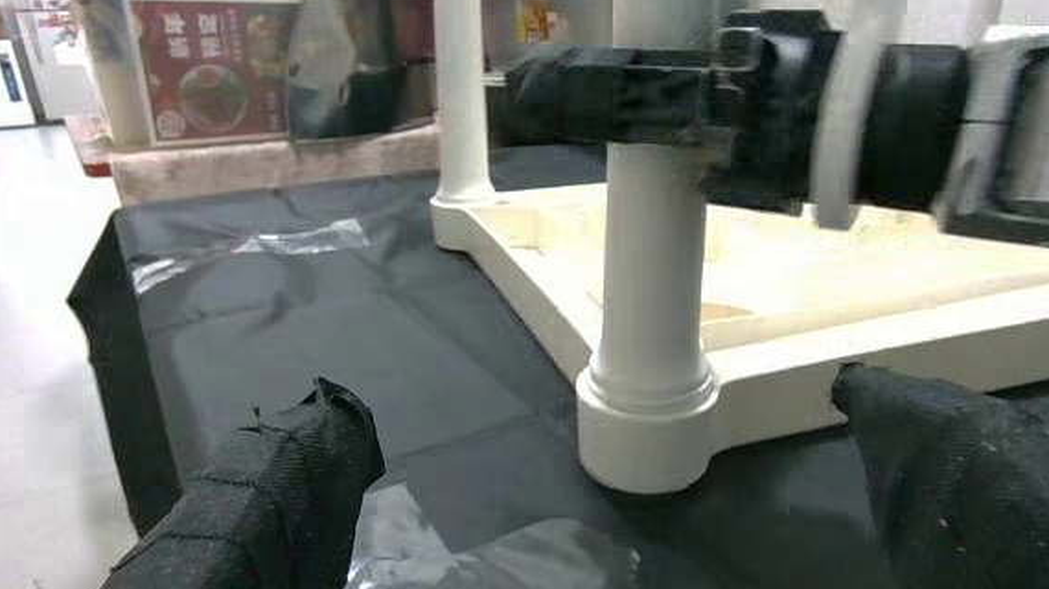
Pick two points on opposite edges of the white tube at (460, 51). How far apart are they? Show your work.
Actual size ≈ 3.3 cm
Opposite edges: (437, 51), (483, 51)
Size in the image = 483 - 437 = 46 px
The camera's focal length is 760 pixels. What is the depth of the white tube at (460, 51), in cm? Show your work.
Distance = focal length × actual size / size in the image = 760 × 3.3 / 46 = 54.5 cm
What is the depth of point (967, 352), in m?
0.337
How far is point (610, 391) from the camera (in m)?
0.285
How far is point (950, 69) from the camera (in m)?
0.186
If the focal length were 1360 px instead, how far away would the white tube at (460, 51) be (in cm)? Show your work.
Distance = focal length × actual size / size in the image = 1360 × 3.3 / 46 = 97.6 cm
